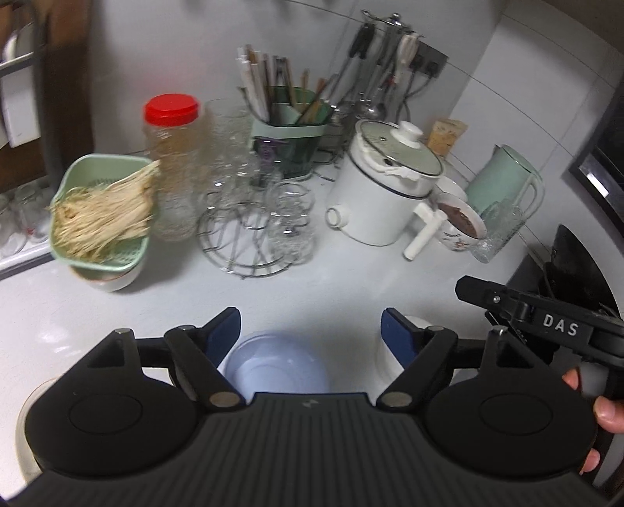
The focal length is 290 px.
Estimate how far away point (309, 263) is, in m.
0.472
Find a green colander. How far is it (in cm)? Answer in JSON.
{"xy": [92, 169], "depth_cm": 27.9}
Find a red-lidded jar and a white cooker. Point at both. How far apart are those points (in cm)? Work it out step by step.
Red-lidded jar: at (170, 115), depth: about 36.5 cm
White cooker: at (389, 171), depth: about 42.6 cm
Gap across the image: about 33.5 cm
Depth gap = 42.6 - 36.5 = 6.1 cm
Total distance = sqrt(gap across the image^2 + depth gap^2) = sqrt(33.5^2 + 6.1^2) = 34.1 cm
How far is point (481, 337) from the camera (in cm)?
47.4
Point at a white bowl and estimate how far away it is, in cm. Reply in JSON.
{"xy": [109, 282], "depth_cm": 27.3}
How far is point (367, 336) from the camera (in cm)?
41.0
